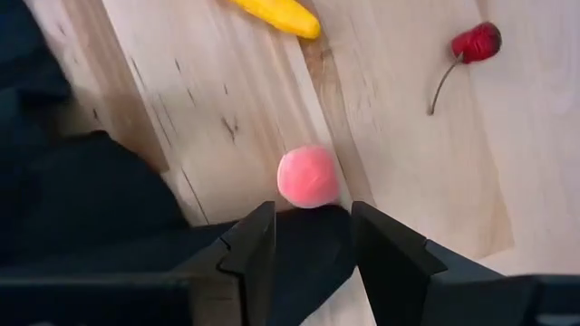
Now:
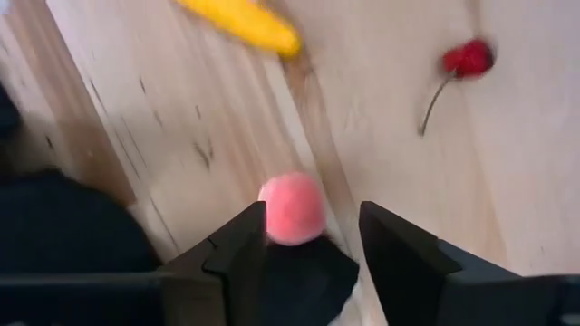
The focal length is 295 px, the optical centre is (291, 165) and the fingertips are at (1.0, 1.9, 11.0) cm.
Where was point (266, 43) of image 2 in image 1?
[288, 27]
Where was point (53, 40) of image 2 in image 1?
[102, 23]
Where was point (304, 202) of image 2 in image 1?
[320, 172]
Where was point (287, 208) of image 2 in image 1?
[304, 177]
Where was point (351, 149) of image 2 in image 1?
[364, 128]
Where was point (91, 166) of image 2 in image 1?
[129, 133]
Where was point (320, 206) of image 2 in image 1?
[334, 176]
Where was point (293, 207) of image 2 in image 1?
[310, 176]
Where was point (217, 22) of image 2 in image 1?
[244, 6]
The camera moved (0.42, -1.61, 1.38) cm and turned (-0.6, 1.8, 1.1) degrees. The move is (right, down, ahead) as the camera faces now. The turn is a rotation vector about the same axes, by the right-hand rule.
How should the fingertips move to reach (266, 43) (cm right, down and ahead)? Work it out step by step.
Same point in image 1: (288, 27)
Lens distortion: small
With the camera's turn undone = (288, 27) rotated by (0.6, -1.8, -1.1) degrees = (276, 23)
Shift in y = 23 - 43 = -20 px
Pixels from centre = 23 - 165 = -142 px
Depth = (focal length * move down - pixels from centre * move ahead) / shift = (295 * (-1.61) - (-142) * 1.38) / (-20) = (-474.95 - (-195.96)) / (-20) = -278.99 / (-20) = 13.9 cm
Right of the camera = (x - centre x) * depth / focal length = (266 - 291) * 13.9 / 295 = -1.2 cm
Down from the camera = (y - centre y) * depth / focal length = (43 - 165) * 13.9 / 295 = -5.7 cm
From the fingertips = (right, down, depth) - fingertips = (-1.2, -5.7, 13.9) - (1.0, 1.9, 11.0) = (-2.2, -7.6, 2.9) cm
Is that point where the fingertips would close? no
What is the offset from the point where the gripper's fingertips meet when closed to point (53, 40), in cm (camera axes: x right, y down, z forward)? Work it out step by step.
Same point in image 1: (102, 23)
Lens distortion: small
With the camera's turn undone = (102, 23) rotated by (0.6, -1.8, -1.1) degrees = (85, 20)
Shift in x = 85 - 53 = 32 px
Pixels from centre = 85 - 291 = -206 px
Depth = (focal length * move right - pixels from centre * move ahead) / shift = (295 * 0.42 - (-206) * 1.38) / 32 = (123.9 - (-284.28)) / 32 = 408.18 / 32 = 12.8 cm
Right of the camera ~ -10.5 cm
Down from the camera ~ -5.5 cm
From the fingertips = (right, down, depth) - fingertips = (-10.5, -5.5, 12.8) - (1.0, 1.9, 11.0) = (-11.5, -7.4, 1.8) cm
Is that point where the fingertips would close? no
